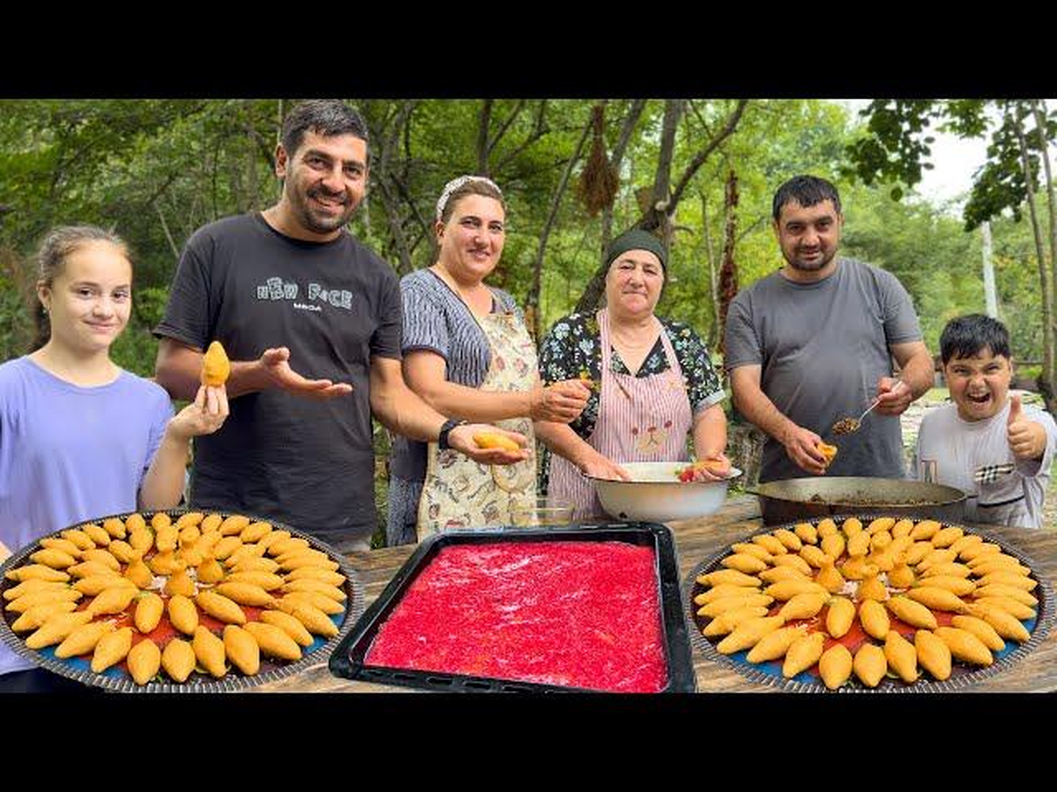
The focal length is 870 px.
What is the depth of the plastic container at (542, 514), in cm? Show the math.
Endpoints: (511, 514), (573, 511)
Physical span ≈ 23.3 cm
Apparent span = sqrt((573 - 511)^2 + (514 - 511)^2) = 62 px
Depth = focal length * physical span / apparent span = 870 * 23.3 / 62 = 327.0 cm
